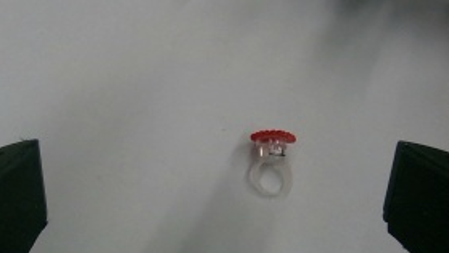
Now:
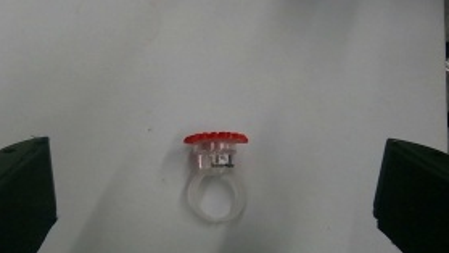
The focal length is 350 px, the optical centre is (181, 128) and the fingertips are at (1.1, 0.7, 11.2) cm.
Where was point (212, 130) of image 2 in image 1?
[271, 129]
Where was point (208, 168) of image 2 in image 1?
[266, 156]
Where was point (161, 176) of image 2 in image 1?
[231, 162]
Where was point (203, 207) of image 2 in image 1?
[261, 184]
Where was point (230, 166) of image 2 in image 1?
[283, 156]
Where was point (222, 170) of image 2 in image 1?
[277, 157]
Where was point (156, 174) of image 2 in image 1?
[227, 160]
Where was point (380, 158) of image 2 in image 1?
[391, 161]
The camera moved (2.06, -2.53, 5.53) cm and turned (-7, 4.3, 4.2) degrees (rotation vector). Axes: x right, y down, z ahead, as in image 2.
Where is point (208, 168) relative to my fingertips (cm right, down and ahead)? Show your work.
Same point in image 1: (266, 156)
Lens distortion: small
Without the rotation = (266, 156) rotated by (7, -4.3, -4.2) degrees = (239, 108)
Disparity in y = 108 - 168 = -60 px
Pixels from centre = 108 - 128 = -20 px
Depth = (focal length * move down - pixels from centre * move ahead) / disparity = (350 * (-2.53) - (-20) * 5.53) / (-60) = (-885.5 - (-110.6)) / (-60) = -774.9 / (-60) = 12.9 cm
Right of the camera = (x - centre x) * depth / focal length = (208 - 181) * 12.9 / 350 = 1.0 cm
Down from the camera = (y - centre y) * depth / focal length = (168 - 128) * 12.9 / 350 = 1.5 cm
From the fingertips = (right, down, depth) - fingertips = (1.0, 1.5, 12.9) - (1.1, 0.7, 11.2) = (-0.1, 0.8, 1.7) cm
Between the fingers? maybe
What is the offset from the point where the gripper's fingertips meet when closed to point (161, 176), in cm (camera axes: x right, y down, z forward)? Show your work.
Same point in image 1: (231, 162)
Lens distortion: small
Without the rotation = (231, 162) rotated by (7, -4.3, -4.2) degrees = (205, 116)
Disparity in y = 116 - 176 = -60 px
Pixels from centre = 116 - 128 = -12 px
Depth = (focal length * move down - pixels from centre * move ahead) / disparity = (350 * (-2.53) - (-12) * 5.53) / (-60) = (-885.5 - (-66.36)) / (-60) = -819.14 / (-60) = 13.7 cm
Right of the camera = (x - centre x) * depth / focal length = (161 - 181) * 13.7 / 350 = -0.8 cm
Down from the camera = (y - centre y) * depth / focal length = (176 - 128) * 13.7 / 350 = 1.9 cm
From the fingertips = (right, down, depth) - fingertips = (-0.8, 1.9, 13.7) - (1.1, 0.7, 11.2) = (-1.9, 1.2, 2.5) cm
Between the fingers? no
